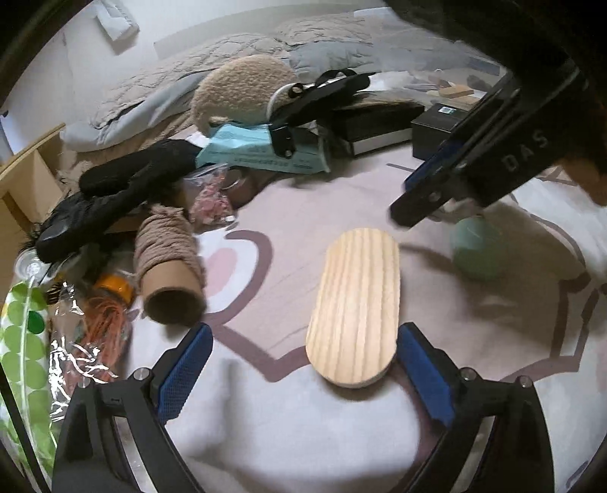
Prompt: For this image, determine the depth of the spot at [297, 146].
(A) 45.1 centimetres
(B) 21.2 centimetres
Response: B

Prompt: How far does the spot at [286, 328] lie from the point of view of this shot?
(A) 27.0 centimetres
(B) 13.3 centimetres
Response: B

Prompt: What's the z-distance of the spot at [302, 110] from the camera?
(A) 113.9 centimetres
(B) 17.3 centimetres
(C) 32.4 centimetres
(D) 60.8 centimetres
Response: B

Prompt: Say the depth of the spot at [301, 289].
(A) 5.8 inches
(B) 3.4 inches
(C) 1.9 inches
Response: A

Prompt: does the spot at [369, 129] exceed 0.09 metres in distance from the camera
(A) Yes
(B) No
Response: A

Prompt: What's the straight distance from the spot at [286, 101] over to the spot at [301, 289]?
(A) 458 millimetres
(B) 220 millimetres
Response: B

